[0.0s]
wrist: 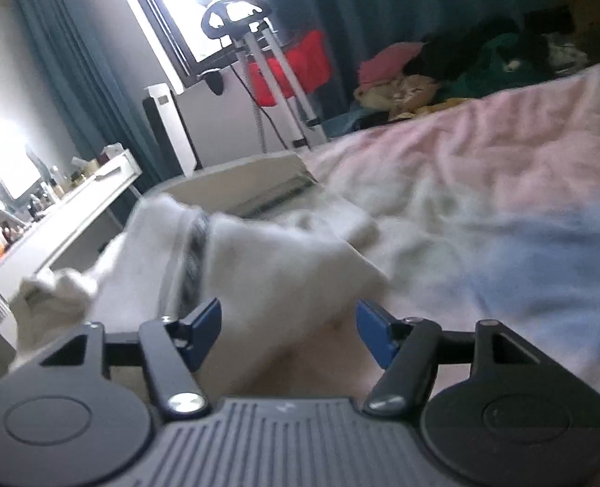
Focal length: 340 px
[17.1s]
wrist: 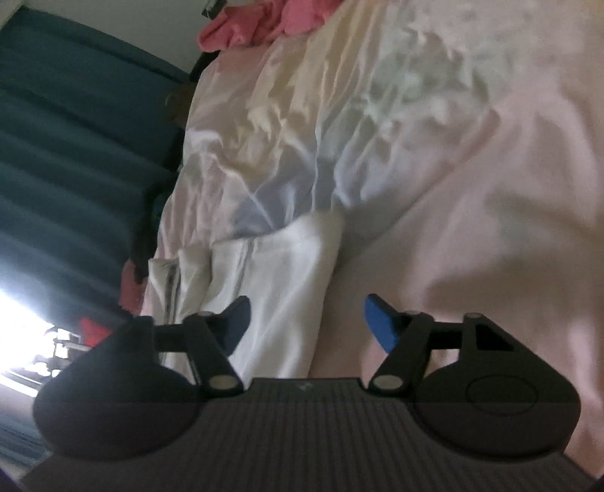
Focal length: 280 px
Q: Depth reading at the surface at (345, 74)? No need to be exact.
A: 295 millimetres from the camera.
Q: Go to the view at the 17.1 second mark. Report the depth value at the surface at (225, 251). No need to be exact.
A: That's 355 millimetres.
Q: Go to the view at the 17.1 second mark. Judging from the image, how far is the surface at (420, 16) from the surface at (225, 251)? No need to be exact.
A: roughly 374 millimetres
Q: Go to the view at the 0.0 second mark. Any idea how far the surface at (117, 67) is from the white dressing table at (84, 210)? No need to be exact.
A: I'd say 870 millimetres.
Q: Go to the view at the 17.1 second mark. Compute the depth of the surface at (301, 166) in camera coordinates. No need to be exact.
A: Depth: 316 millimetres.
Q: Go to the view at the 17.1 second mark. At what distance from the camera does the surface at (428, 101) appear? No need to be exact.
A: The surface at (428, 101) sits about 197 millimetres away.
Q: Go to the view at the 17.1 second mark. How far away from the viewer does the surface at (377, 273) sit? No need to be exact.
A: About 200 millimetres.
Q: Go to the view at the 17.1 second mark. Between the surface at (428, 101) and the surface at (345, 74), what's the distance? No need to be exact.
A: About 139 millimetres, straight-line.
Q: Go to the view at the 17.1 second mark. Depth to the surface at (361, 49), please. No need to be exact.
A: About 283 millimetres.
